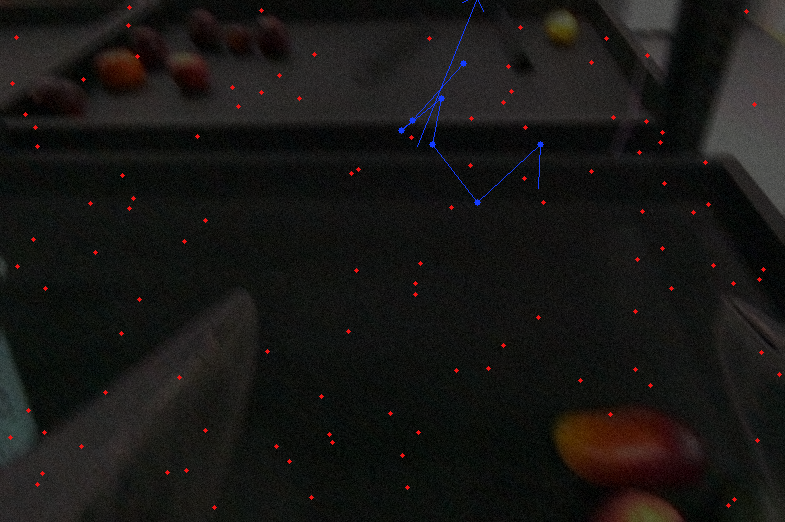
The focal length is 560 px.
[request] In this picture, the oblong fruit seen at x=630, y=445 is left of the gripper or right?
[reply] right
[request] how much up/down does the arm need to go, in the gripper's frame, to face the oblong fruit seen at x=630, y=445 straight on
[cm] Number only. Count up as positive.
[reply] -34.2
